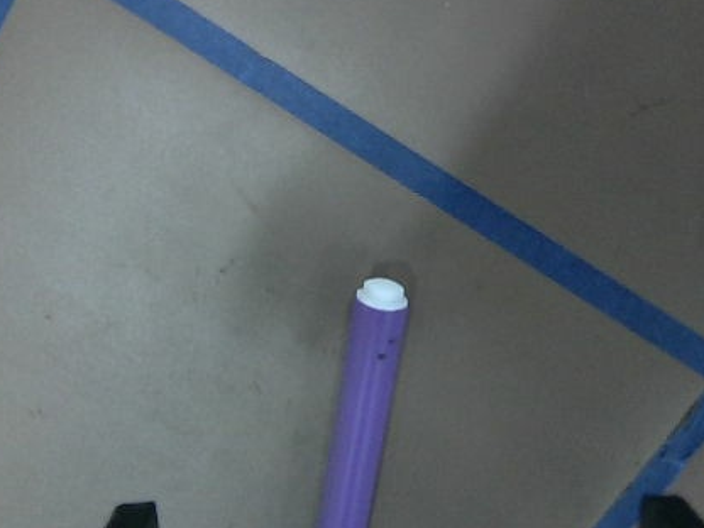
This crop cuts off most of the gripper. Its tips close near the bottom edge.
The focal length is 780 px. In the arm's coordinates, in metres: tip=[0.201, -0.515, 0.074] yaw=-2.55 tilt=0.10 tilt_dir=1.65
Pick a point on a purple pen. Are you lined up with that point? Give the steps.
Purple pen: pixel (379, 315)
Where the gripper would land: (388, 385)
Gap right in the picture ≈ -0.002 m
Gap up in the picture ≈ 0.022 m
Picture right, in the arm's axes = (cos(yaw), sin(yaw)) = (cos(-2.55), sin(-2.55)) = (-0.830, -0.558)
Picture up, in the arm's axes = (-sin(yaw), cos(yaw)) = (0.558, -0.830)
Move = gap right × picture right + gap up × picture up = -0.002 × (-0.830, -0.558) + 0.022 × (0.558, -0.830) = (0.014, -0.017) m
Goal = tip + move = (0.201, -0.515) + (0.014, -0.017) = (0.215, -0.532) m
Length of the move = √(0.014² + (-0.017)²) = 0.022 m
Lined up (within 0.02 m)? 0.022 ≥ 0.02, so no
